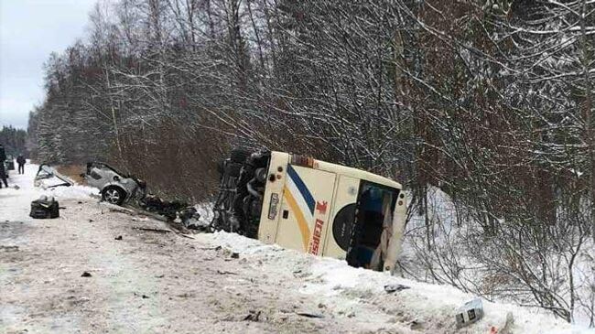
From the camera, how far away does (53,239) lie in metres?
9.50

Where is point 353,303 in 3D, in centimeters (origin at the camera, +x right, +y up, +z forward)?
(56, -136, 608)

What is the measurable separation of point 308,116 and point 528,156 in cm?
584

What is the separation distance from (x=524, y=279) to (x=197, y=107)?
14.8 m

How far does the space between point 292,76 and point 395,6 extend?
3554mm

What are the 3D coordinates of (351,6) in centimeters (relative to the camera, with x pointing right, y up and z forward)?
(124, 371, 1412)

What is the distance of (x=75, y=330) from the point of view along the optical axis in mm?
4793

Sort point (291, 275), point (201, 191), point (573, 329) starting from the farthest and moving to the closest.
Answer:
point (201, 191), point (291, 275), point (573, 329)

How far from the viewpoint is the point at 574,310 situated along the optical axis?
22.4 ft

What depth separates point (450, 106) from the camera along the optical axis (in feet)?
38.3

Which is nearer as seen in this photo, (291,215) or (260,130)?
(291,215)

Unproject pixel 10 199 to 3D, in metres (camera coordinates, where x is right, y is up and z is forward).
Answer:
(-7.83, -0.87, 16.62)

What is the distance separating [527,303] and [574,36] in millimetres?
4272

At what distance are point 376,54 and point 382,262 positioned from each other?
5.55 meters

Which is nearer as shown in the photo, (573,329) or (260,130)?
(573,329)

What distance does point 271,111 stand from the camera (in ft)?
50.2

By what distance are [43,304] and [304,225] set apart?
4.48 meters

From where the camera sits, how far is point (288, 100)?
14.8m

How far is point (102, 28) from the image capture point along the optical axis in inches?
1869

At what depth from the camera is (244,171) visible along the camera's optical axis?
1012 centimetres

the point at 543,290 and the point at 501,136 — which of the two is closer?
the point at 543,290

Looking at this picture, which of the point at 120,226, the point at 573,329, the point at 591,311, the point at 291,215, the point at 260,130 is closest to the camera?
the point at 573,329

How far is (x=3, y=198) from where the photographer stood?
17172 mm
